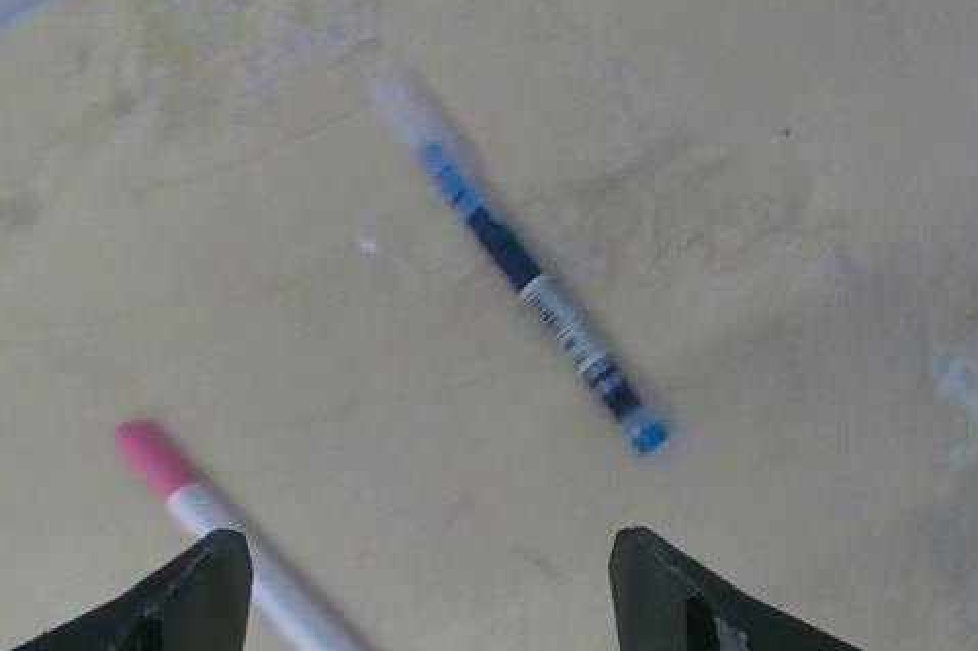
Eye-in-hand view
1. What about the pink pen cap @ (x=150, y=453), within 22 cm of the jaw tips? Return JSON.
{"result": true}
